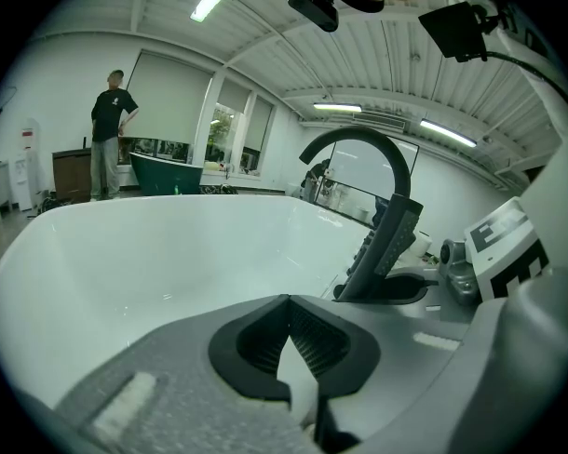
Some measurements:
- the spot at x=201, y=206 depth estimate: 0.58 meters.
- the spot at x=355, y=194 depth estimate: 3.56 meters.
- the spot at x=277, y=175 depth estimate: 4.25 meters.
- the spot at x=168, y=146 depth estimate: 2.02 meters.
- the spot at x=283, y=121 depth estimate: 3.46 meters.
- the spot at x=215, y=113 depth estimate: 2.33 meters.
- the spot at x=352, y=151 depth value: 1.75 meters.
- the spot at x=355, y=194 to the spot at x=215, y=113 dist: 3.90 meters.
